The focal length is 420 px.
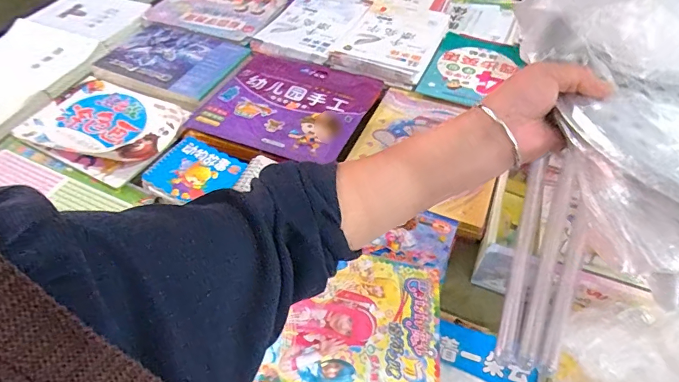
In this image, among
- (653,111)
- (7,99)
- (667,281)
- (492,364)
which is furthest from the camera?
(7,99)

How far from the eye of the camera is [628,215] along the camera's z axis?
0.28 metres

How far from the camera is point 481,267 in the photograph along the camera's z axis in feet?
1.91

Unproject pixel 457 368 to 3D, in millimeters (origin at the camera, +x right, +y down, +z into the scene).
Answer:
(148, 223, 529)

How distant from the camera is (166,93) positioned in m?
0.86

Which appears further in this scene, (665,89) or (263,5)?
(263,5)

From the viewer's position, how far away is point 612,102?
0.33 metres

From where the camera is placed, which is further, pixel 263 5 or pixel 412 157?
pixel 263 5

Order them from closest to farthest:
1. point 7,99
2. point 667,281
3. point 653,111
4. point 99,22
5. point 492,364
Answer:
point 653,111, point 667,281, point 492,364, point 7,99, point 99,22

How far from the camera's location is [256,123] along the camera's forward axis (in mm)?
766

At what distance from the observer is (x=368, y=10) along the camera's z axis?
1012mm

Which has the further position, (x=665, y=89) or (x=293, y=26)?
(x=293, y=26)

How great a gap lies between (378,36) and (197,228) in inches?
30.34

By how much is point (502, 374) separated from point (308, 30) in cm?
79.0

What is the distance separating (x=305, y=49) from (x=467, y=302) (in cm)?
61.2

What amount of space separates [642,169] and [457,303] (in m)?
0.37

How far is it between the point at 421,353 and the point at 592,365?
17.7cm

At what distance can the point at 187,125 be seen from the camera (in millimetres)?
772

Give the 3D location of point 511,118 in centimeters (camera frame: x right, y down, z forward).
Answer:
(13.1, -5.5, 32.8)

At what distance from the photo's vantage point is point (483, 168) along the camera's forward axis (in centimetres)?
33.6

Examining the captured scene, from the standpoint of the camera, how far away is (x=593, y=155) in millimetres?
304

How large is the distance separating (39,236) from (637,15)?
37.2 cm

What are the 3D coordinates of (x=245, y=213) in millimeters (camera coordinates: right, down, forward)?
(-68, 16, 302)
